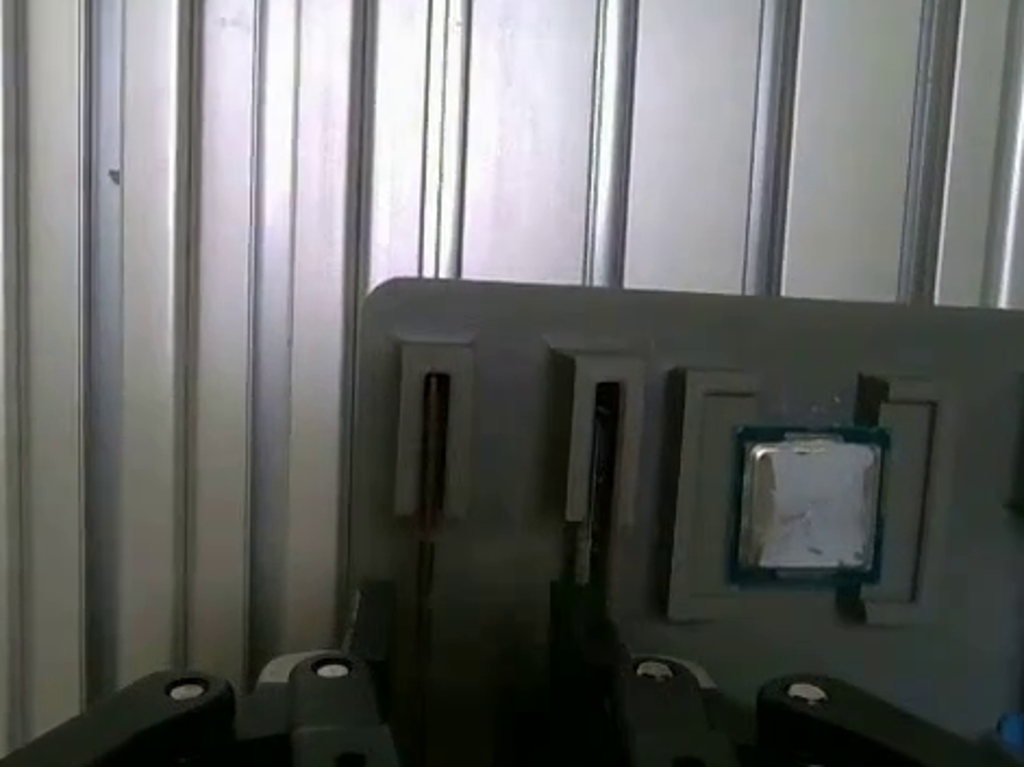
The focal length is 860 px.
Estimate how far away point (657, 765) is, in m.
0.089
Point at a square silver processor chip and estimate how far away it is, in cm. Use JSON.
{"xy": [809, 500], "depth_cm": 19.3}
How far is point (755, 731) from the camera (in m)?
0.111
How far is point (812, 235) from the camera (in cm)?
20.7
